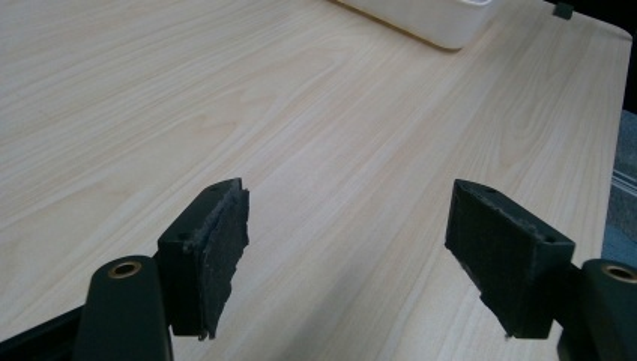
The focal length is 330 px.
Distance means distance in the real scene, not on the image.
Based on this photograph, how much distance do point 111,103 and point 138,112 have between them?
22mm

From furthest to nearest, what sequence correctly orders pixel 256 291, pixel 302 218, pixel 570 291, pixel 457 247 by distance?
pixel 302 218, pixel 256 291, pixel 457 247, pixel 570 291

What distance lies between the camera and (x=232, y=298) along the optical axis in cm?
15.6

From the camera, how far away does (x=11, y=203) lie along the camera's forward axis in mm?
172

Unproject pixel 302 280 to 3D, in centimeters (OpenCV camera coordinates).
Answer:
(-0.8, 5.1, 16.6)

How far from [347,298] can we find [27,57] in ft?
0.952

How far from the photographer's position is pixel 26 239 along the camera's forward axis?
0.162 m

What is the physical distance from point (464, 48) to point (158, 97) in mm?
291

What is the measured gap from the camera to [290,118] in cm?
23.7

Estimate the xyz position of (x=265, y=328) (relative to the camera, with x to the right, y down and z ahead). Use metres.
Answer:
(-0.025, 0.068, 0.150)

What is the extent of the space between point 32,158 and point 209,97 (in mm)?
113

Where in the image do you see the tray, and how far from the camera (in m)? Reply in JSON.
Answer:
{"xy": [428, 18], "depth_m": 0.303}

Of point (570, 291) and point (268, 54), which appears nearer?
point (570, 291)

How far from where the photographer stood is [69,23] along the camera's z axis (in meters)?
0.277

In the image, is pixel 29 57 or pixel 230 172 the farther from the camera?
pixel 29 57

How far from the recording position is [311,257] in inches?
6.84

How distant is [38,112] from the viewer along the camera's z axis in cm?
21.3

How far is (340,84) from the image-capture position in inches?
10.57
